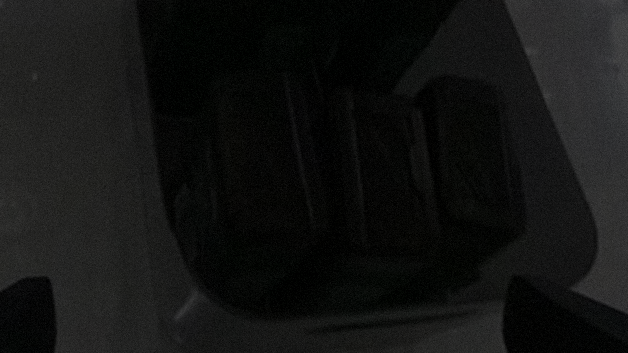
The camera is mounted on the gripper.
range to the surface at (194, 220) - 21.7 centimetres
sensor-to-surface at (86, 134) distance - 29.1 centimetres
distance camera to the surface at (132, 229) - 27.8 centimetres
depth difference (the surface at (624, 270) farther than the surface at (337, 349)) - 7.2 centimetres
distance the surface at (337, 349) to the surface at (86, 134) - 13.5 centimetres
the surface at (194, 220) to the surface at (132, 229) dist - 7.1 centimetres
